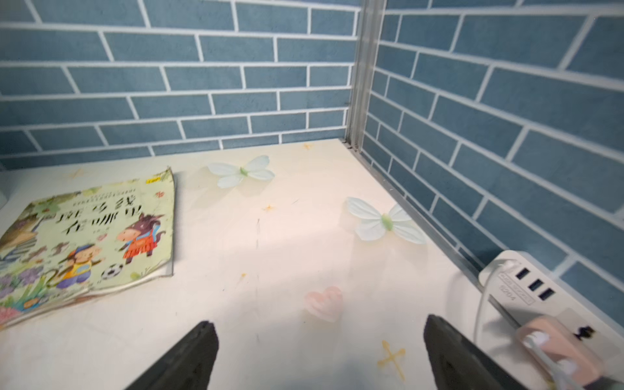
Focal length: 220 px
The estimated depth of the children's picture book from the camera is 23.5 cm.
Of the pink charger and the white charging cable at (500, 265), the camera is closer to the pink charger.
